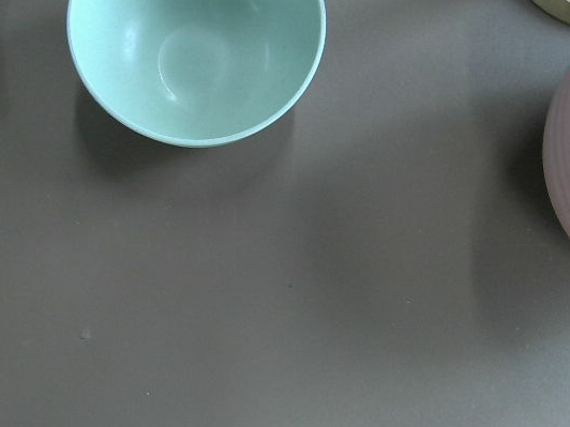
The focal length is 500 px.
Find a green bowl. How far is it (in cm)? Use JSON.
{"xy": [196, 51], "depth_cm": 30.6}
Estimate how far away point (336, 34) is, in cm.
31.8
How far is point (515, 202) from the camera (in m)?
0.31
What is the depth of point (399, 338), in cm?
29.7
